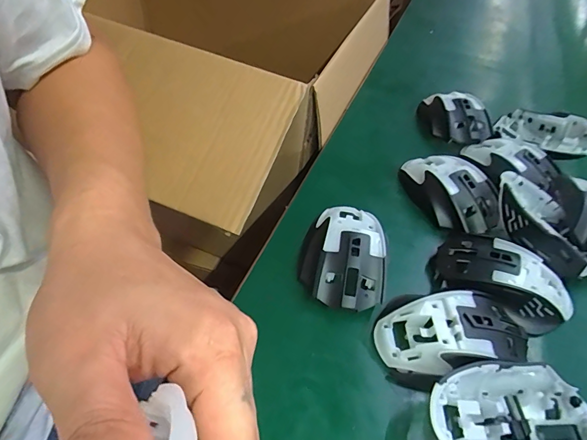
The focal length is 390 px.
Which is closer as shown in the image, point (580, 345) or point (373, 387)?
point (373, 387)

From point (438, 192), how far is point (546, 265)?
0.11 metres

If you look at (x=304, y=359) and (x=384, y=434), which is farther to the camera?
(x=304, y=359)

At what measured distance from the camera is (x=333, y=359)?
29.3 cm

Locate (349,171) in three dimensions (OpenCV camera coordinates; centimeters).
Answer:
(6.6, -5.7, 45.0)

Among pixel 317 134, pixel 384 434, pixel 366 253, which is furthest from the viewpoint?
pixel 317 134

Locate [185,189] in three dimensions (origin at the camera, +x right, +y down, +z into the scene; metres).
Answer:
(-0.108, -0.030, 0.385)

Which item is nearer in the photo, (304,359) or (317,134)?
(304,359)

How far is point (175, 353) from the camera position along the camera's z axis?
0.14 meters

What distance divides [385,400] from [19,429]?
10.12 inches

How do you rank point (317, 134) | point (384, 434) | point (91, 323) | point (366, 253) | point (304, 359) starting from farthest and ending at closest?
point (317, 134) > point (366, 253) > point (304, 359) > point (384, 434) > point (91, 323)

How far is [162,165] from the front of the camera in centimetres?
39.1

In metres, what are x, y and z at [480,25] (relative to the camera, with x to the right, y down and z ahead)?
(0.347, -0.361, 0.716)

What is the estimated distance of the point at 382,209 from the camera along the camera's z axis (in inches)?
15.96

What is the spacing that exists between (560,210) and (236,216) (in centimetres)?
31.6

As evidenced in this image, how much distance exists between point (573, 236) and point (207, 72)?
402mm

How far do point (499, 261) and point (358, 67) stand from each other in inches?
23.49

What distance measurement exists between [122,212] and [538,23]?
87.0 cm

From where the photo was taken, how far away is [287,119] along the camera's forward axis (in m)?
0.40

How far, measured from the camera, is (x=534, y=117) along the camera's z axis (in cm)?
47.0

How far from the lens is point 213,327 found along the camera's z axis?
0.503 feet

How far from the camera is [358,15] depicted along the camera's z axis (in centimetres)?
69.7

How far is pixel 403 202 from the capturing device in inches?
16.02
